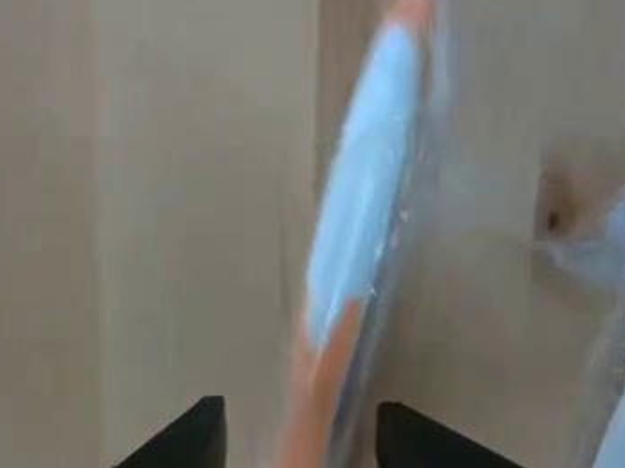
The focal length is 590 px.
Quick one: in the hand's frame, is the orange toothbrush @ (x=344, y=299) up or down from the tool line, and how far?
Nudge it 1.9 centimeters up.
Sideways adjustment for the orange toothbrush @ (x=344, y=299)?
About 0.9 centimeters to the right, I think.
Estimate how much forward motion is left before the fingertips draw even with the orange toothbrush @ (x=344, y=299).
Approximately 1.6 centimeters.
